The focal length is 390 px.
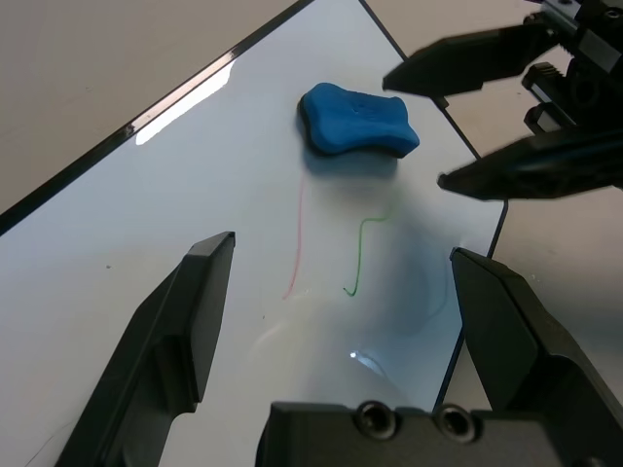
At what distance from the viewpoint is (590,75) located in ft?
0.511

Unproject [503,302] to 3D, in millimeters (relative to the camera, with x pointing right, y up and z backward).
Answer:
(46, -16, -92)

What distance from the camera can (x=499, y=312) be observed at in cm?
9.4

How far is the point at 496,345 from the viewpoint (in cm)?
9.4

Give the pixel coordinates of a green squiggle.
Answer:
[360,244]

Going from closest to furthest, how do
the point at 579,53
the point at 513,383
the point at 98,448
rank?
the point at 98,448, the point at 513,383, the point at 579,53

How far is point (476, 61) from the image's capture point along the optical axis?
19.3 cm

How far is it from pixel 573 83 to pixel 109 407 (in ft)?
0.657

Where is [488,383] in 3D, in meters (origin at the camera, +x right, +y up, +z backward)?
(0.045, -0.038, -0.097)

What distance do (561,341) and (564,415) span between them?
1.5cm

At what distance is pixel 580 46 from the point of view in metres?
0.159

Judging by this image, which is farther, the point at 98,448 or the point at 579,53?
the point at 579,53

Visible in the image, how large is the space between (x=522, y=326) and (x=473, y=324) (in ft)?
0.076

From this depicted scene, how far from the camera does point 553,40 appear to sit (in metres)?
0.178

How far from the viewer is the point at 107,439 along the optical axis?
0.190 feet

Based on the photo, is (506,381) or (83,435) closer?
(83,435)

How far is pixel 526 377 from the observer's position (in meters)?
0.081
